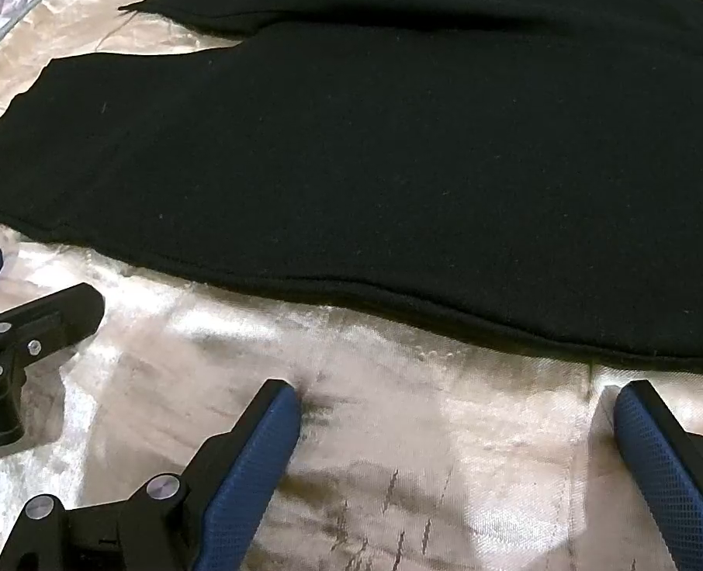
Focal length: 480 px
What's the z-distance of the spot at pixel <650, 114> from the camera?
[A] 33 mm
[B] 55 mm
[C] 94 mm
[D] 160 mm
D

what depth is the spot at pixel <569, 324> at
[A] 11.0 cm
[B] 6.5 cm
A

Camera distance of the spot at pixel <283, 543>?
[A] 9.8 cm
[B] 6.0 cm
A

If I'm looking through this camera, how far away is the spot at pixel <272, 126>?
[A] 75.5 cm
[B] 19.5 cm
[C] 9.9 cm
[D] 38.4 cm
B

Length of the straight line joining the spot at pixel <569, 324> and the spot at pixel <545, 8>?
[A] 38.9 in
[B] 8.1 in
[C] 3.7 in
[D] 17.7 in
B

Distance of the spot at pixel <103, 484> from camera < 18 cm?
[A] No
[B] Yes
B

